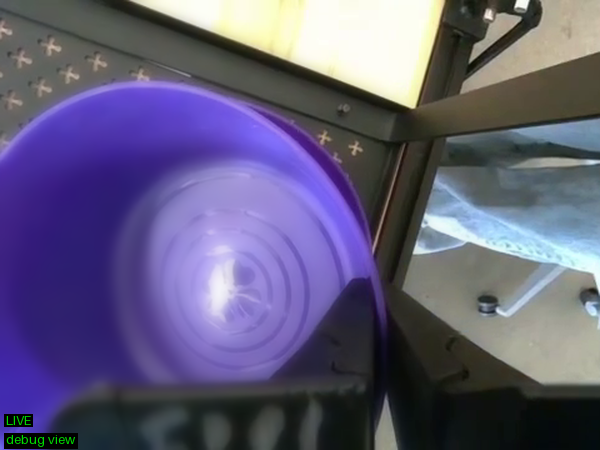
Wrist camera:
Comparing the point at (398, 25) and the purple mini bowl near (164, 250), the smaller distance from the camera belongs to the purple mini bowl near (164, 250).
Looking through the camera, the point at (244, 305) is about fourteen centimetres away.
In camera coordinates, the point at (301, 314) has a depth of fourteen centimetres.
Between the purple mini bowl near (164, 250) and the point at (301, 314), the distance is five centimetres.
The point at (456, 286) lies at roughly one hundred fifteen centimetres from the camera.
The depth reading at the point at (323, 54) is eighteen centimetres.
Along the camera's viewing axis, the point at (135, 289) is fifteen centimetres out.
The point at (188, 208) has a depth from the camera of fourteen centimetres.
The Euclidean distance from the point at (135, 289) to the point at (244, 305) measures four centimetres.
